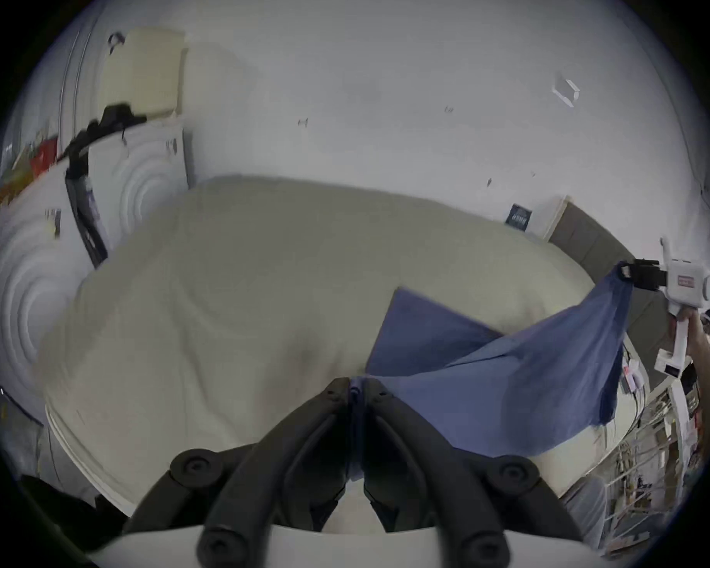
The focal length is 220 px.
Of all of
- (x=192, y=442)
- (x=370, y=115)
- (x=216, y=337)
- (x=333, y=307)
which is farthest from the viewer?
(x=370, y=115)

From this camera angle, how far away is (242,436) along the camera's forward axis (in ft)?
0.655

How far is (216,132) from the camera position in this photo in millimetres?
788

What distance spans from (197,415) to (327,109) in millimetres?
1106

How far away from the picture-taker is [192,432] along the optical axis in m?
0.182

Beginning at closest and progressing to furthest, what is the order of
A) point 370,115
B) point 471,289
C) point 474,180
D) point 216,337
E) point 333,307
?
point 216,337, point 333,307, point 471,289, point 370,115, point 474,180

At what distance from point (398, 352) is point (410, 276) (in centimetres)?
20.3

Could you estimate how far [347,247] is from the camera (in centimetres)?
52.4

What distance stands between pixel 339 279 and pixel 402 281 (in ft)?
0.433

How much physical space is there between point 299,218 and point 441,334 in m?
0.488

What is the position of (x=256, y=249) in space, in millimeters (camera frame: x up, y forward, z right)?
(79, 464, -224)

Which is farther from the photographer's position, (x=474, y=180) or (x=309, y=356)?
(x=474, y=180)

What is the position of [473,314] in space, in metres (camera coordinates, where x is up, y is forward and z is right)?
(-0.064, 0.415, 0.249)

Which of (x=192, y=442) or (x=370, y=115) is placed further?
(x=370, y=115)

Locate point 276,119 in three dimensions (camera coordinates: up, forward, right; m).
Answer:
(0.761, 0.787, -0.364)

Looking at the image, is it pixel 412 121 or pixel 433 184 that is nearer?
pixel 412 121

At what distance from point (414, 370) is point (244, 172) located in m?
1.151

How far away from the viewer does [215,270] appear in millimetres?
395

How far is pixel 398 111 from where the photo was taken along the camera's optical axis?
76.9 cm

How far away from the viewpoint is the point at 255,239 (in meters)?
0.496

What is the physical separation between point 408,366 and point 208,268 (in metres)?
0.429

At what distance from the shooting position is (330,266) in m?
0.458

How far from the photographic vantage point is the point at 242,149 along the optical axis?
2.834 feet
